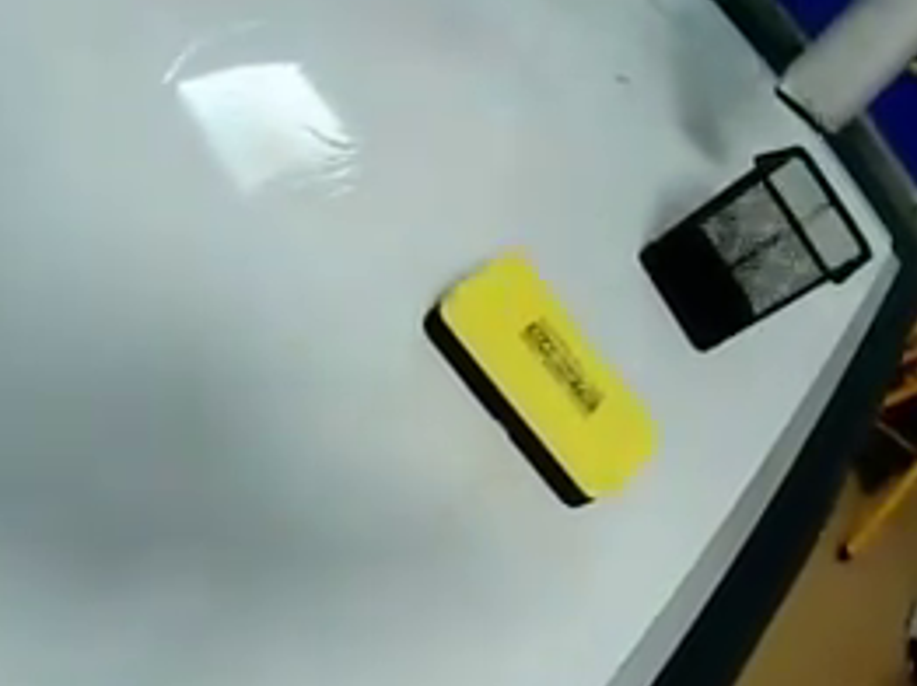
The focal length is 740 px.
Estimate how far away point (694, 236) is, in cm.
40.3
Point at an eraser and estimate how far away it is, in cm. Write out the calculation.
Location: (551, 379)
Edge pixels: (462, 274), (625, 484)
Size in the image = √((625 − 462)² + (484 − 274)²) = 266 px
True size ≈ 11.3 cm
Depth = focal length × true size ÷ size in the image = 740 × 11.3 ÷ 266 = 31.4 cm
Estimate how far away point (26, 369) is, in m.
0.202
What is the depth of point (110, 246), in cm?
23.6
